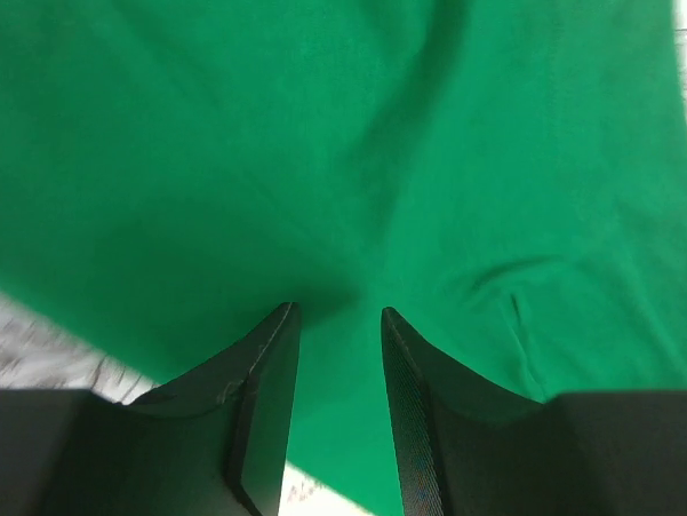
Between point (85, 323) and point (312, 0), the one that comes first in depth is point (312, 0).
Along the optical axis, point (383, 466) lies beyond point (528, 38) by 7.9 centimetres.
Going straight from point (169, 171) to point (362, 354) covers 10.0 centimetres.
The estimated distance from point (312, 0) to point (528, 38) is 7.3 centimetres.
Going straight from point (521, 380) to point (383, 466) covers 8.0 centimetres.
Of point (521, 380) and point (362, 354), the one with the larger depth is point (521, 380).
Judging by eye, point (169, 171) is 12.5 centimetres from the camera.
